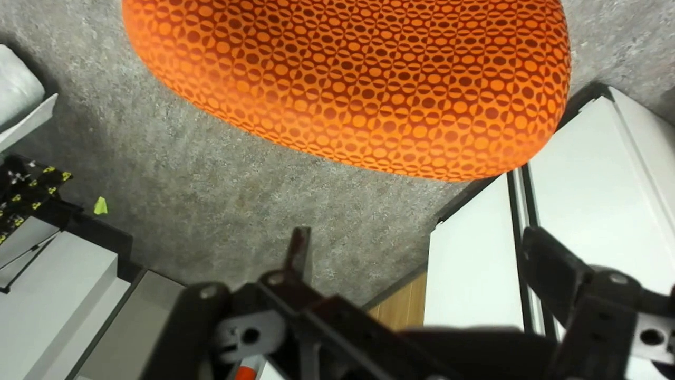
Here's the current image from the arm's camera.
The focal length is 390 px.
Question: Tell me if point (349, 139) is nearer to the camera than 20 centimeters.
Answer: No.

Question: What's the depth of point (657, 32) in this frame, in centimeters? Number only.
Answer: 105.5

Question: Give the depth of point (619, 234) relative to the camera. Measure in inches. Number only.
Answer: 33.2

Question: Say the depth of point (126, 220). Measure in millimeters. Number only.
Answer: 2447

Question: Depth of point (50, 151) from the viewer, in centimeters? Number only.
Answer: 211.8

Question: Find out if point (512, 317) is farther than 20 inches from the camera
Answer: Yes.

